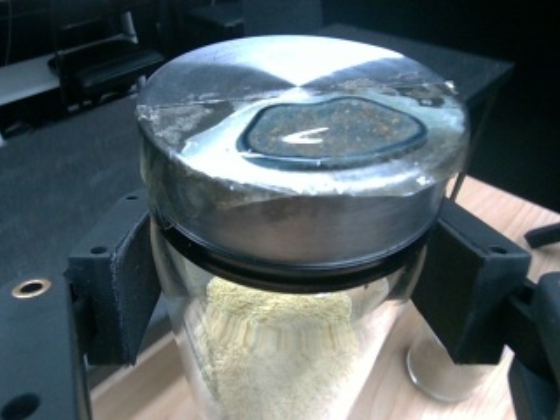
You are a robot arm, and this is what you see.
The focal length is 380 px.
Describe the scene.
A clear container with a metal lid and pale yellow contents is held between two black gripper fingers. There is a light wood surface below, with another clear container partly visible. The background is dark and cluttered.
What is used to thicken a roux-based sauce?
Flour cooked in fat
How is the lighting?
The lid and wood surface are lit, while the background is quite dark.
How far from the camera would you say the jar at pixel (300, 175) is? Roughly is fine. Spell it out.
six centimetres
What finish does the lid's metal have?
Shiny brushed metal
